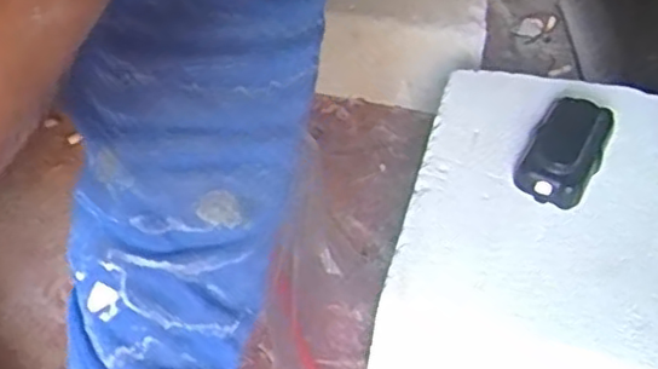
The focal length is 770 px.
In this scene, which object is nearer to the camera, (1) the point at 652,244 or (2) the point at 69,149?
(1) the point at 652,244

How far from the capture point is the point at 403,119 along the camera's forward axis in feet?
2.51

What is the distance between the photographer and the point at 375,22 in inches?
27.80

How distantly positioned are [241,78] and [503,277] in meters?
0.28

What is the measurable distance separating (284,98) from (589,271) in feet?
0.99

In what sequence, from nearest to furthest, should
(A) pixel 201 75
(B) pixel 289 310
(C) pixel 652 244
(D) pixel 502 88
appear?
1. (A) pixel 201 75
2. (C) pixel 652 244
3. (B) pixel 289 310
4. (D) pixel 502 88

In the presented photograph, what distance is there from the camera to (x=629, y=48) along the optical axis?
76.4cm

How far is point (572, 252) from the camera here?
516 millimetres

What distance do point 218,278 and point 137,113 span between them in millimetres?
69

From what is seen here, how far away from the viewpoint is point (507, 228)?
0.53 meters

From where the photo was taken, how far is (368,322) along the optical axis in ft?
1.91

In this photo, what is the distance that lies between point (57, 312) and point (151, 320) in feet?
1.04

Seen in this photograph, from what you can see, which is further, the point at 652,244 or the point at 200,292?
the point at 652,244

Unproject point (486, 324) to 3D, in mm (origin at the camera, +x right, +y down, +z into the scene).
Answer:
(100, 89, 484)

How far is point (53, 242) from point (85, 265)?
13.56 inches

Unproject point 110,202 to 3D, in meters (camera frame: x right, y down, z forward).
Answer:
(-0.082, 0.007, 0.290)

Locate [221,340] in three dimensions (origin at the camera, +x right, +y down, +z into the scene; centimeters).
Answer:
(-4.1, 6.0, 29.4)

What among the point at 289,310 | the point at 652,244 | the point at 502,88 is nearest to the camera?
the point at 652,244

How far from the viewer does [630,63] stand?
2.439 feet

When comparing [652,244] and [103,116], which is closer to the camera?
[103,116]

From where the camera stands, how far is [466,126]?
596mm

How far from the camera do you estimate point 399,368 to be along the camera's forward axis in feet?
1.74

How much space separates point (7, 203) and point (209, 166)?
42.7 cm
